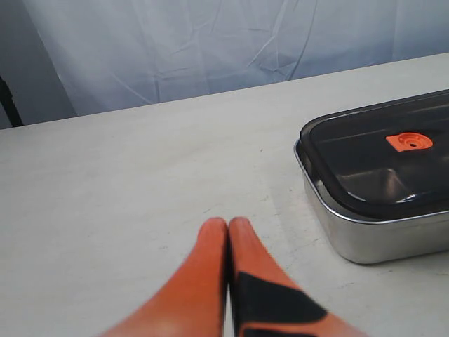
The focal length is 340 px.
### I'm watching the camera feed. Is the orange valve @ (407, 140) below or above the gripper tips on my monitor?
above

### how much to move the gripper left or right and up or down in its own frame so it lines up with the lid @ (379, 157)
0.137 meters to the right, then 0.040 meters down

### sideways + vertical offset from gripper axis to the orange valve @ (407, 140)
0.168 meters to the right, then 0.030 meters down

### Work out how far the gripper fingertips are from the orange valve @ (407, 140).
0.266 meters

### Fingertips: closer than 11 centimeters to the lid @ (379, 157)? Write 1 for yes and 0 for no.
0

